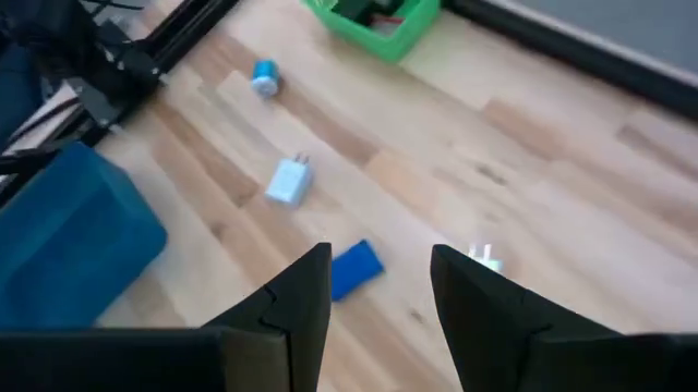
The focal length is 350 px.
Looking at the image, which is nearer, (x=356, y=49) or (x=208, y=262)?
(x=208, y=262)

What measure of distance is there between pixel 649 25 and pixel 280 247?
0.45 meters

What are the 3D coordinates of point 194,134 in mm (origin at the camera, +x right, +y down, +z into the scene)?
(-218, -90, 498)

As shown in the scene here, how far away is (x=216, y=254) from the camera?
1.379 ft

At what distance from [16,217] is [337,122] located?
1.443 ft

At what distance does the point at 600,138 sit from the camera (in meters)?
0.34

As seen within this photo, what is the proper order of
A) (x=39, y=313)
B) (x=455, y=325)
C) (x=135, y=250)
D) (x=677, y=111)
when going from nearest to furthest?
1. (x=455, y=325)
2. (x=677, y=111)
3. (x=135, y=250)
4. (x=39, y=313)

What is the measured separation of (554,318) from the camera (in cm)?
6.2

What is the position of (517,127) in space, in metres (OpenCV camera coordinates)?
(0.175, -0.073, 0.367)

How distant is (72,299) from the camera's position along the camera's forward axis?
0.38 meters

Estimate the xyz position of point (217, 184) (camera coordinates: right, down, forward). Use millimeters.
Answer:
(-170, -18, 455)

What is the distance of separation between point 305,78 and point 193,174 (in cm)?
19.8

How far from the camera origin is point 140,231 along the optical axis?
39.8 cm

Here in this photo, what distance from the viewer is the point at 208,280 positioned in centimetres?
41.1

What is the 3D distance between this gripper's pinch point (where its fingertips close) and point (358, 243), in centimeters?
24.9

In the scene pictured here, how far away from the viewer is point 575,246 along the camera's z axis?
0.32 meters

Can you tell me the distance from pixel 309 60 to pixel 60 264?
444mm

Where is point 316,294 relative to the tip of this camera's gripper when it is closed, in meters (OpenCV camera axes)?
(-0.018, 0.003, -0.030)

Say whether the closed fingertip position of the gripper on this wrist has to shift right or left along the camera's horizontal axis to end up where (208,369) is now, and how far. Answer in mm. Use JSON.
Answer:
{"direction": "left", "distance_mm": 25}

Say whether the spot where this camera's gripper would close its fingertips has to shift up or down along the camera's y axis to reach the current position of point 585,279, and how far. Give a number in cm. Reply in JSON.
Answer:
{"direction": "down", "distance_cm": 5.2}

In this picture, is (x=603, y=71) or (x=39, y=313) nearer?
(x=603, y=71)

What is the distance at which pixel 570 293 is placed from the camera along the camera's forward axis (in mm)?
304

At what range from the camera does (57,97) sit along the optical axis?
2.042ft

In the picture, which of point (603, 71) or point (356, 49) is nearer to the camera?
point (603, 71)

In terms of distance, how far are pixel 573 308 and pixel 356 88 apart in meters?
0.33

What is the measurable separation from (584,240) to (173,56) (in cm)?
60.4

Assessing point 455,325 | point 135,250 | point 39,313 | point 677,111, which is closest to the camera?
point 455,325
